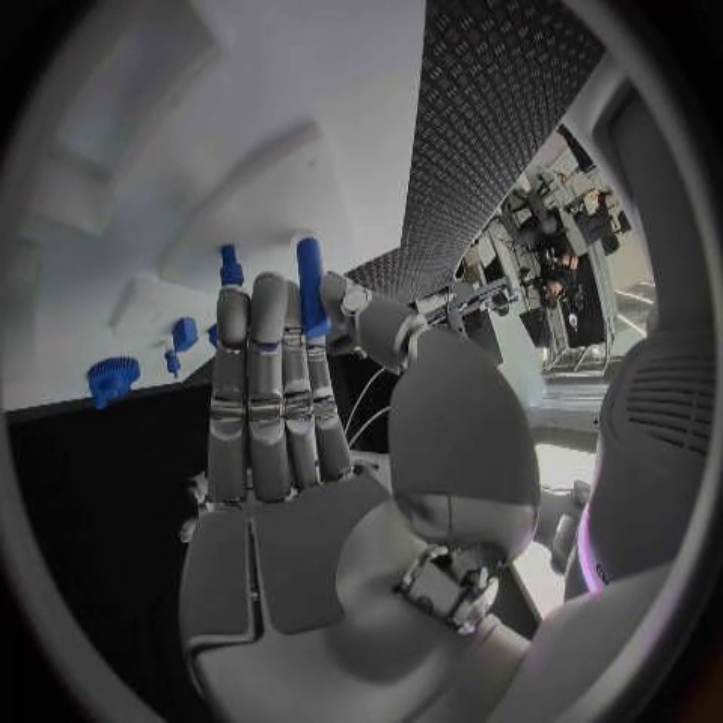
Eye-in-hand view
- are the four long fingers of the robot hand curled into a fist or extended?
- They're extended, lying side by side rather than curled into a fist.
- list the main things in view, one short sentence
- A grey robot hand, several small blue parts, a white surface, a dark textured panel and a cluttered work area in the background.
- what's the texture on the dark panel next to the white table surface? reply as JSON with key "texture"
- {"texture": "repeating grid of small raised or woven-looking marks"}
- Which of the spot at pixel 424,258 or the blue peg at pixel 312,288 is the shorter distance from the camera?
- Comparing how far the spot at pixel 424,258 and the blue peg at pixel 312,288 are from the camera, the nearer is the blue peg at pixel 312,288.
